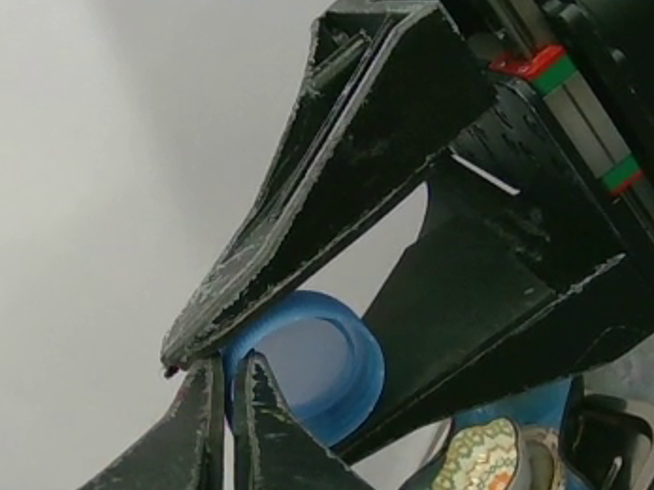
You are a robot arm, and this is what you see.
From this vantage point, how far off is point [572, 65]?

14.0 cm

Taking 100 cm as the threshold, is point [87, 163] beyond it from the camera?

No

Along the viewing direction, how far away is point [445, 394]?

15.4 cm

Estimate the camera's range to point [541, 326].

15.3 cm

